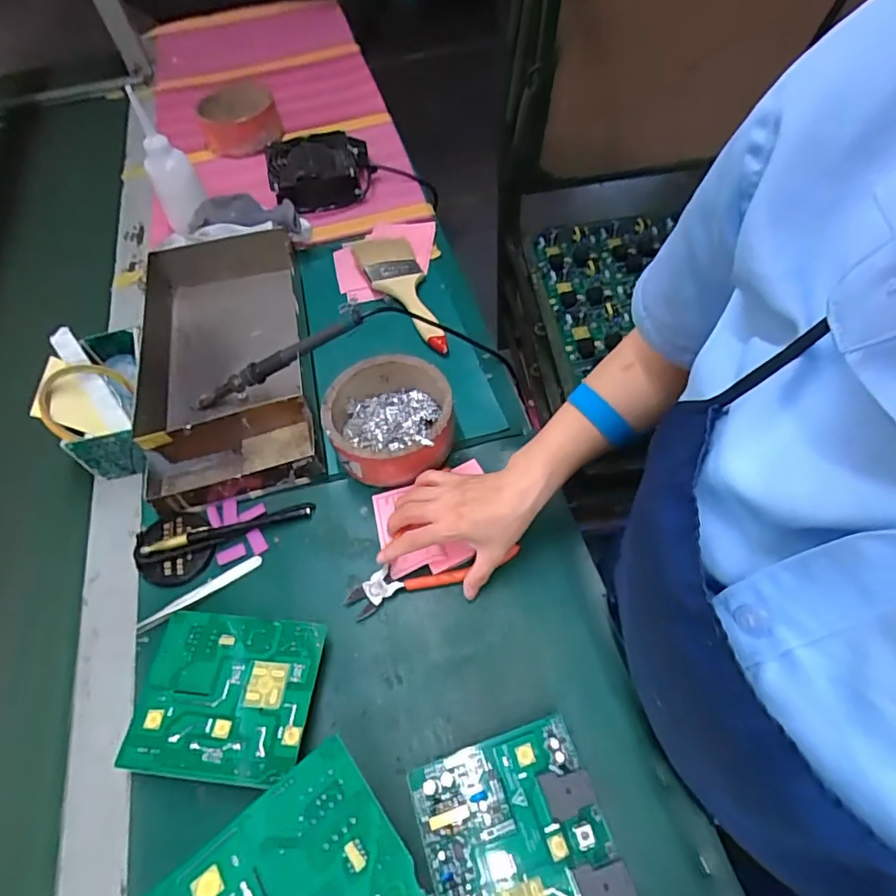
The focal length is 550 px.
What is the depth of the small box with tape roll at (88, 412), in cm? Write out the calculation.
Edge pixels: (105, 334), (105, 479)
Physical size across the line of sight ≈ 14.6 cm
Size in pixels = 479 − 334 = 145 px
Distance from the camera = focal length × physical size ÷ size in pixels = 550 × 14.6 ÷ 145 = 55.4 cm
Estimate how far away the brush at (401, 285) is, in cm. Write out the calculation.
Edge pixels: (381, 238), (439, 354)
Physical size across the line of sight ≈ 15.5 cm
Size in pixels = √((439 − 381)² + (354 − 238)²) = 130 px
Distance from the camera = focal length × physical size ÷ size in pixels = 550 × 15.5 ÷ 130 = 65.6 cm
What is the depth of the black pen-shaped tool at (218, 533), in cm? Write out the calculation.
Edge pixels: (140, 552), (315, 509)
Physical size across the line of sight ≈ 16.5 cm
Size in pixels = √((315 − 140)² + (552 − 509)²) = 180 px
Distance from the camera = focal length × physical size ÷ size in pixels = 550 × 16.5 ÷ 180 = 50.4 cm
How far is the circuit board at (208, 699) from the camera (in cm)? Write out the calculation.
Edge pixels: (141, 690), (309, 715)
Physical size across the line of sight ≈ 13.1 cm
Size in pixels = √((309 − 141)² + (715 − 690)²) = 170 px
Distance from the camera = focal length × physical size ÷ size in pixels = 550 × 13.1 ÷ 170 = 42.4 cm
